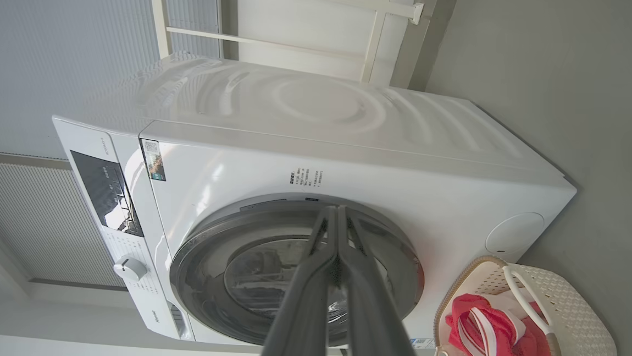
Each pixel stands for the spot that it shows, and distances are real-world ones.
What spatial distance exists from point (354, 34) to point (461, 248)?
2.946ft

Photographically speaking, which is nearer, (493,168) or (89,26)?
(493,168)

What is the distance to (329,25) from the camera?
1020mm

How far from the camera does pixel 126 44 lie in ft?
3.354

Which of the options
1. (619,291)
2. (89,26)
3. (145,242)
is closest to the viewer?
(619,291)

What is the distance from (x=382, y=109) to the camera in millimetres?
513

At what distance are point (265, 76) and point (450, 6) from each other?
74.2 centimetres

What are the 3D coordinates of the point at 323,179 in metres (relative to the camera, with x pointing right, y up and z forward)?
(0.010, -0.002, 0.397)

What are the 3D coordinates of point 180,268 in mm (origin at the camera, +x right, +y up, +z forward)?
(-212, -142, 432)

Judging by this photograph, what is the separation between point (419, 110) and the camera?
539 millimetres

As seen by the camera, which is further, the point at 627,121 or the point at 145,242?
the point at 145,242

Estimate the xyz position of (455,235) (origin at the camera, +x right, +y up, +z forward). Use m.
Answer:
(0.238, -0.099, 0.456)

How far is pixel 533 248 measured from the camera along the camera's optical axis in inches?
19.18

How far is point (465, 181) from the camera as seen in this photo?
0.386 m

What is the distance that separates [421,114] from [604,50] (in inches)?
11.31

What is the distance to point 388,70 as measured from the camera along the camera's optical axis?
3.681 feet

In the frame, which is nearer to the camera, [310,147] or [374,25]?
[310,147]

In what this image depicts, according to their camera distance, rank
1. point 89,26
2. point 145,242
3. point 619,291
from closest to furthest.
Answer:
point 619,291, point 145,242, point 89,26

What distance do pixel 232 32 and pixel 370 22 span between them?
1.751 feet

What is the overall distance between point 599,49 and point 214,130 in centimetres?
60.2

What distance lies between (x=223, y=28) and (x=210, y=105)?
75.4 cm

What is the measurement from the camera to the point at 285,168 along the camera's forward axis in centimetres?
38.8

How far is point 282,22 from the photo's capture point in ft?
3.327
